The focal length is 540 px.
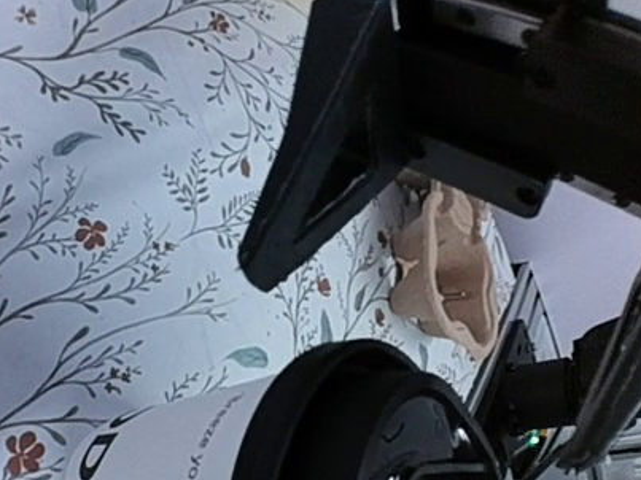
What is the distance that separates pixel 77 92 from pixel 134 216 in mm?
60

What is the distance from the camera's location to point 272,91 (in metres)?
0.319

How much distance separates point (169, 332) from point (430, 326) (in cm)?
20.5

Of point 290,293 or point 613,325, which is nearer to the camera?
point 290,293

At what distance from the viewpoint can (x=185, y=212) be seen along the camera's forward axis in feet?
0.786

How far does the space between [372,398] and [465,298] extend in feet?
0.986

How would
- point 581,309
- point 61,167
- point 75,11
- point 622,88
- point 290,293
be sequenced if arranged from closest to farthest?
point 622,88 < point 61,167 < point 75,11 < point 290,293 < point 581,309

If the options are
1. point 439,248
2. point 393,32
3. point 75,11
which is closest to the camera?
point 393,32

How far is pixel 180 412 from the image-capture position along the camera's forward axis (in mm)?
132

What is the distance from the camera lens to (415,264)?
1.152 feet

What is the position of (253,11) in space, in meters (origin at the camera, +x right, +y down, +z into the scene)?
(-0.041, -0.148, 0.329)

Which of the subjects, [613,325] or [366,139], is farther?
[613,325]

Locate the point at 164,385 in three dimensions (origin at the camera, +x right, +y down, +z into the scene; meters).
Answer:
(-0.062, 0.059, 0.206)

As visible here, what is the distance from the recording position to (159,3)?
10.36 inches

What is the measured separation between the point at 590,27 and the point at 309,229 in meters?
0.090

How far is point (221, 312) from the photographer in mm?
241

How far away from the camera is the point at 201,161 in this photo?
256 millimetres

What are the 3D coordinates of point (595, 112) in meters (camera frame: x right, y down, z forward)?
(0.069, -0.032, 0.121)

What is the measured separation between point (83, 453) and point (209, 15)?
244 mm

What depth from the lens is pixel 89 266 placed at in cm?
19.4

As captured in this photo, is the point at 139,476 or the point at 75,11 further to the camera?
the point at 75,11

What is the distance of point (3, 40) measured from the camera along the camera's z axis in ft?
0.607

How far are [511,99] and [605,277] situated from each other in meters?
0.567
